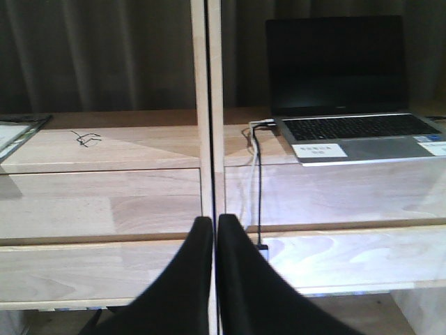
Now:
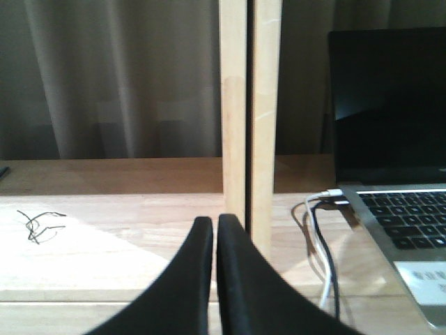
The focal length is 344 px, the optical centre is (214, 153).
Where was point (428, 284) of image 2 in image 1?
[307, 151]
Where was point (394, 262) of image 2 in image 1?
[292, 145]
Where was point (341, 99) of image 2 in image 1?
[274, 63]
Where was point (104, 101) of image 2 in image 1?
[115, 72]
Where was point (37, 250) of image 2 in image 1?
[87, 149]
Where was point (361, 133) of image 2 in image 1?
[287, 85]
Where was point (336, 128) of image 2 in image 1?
[271, 82]
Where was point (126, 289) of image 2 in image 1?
[145, 161]
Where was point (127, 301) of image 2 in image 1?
[145, 169]
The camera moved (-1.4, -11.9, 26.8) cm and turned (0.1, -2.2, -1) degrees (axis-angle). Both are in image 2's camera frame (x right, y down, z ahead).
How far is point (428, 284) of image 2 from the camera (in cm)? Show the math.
Same point in image 1: (307, 151)
Lens distortion: small
Corrected for the turn = (307, 151) rotated by (-0.1, 2.2, 1) degrees = (321, 153)
Shift in y = 153 − 284 = -131 px
Pixels from centre = 153 − 153 = 0 px
Depth = (focal length × move down − pixels from centre × move ahead) ÷ shift = (344 × (-11.9) − 0 × 26.8) ÷ (-131) = (-4093.6 − 0) ÷ (-131) = -4093.6 ÷ (-131) = 31.2 cm
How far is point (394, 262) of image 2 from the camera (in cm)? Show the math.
Same point in image 1: (292, 145)
Lens distortion: small
Corrected for the turn = (292, 145) rotated by (-0.1, 2.2, 1) degrees = (306, 147)
Shift in y = 147 − 262 = -115 px
Pixels from centre = 147 − 153 = -6 px
Depth = (focal length × move down − pixels from centre × move ahead) ÷ shift = (344 × (-11.9) − (-6) × 26.8) ÷ (-115) = (-4093.6 − (-160.8)) ÷ (-115) = -3932.8 ÷ (-115) = 34.2 cm
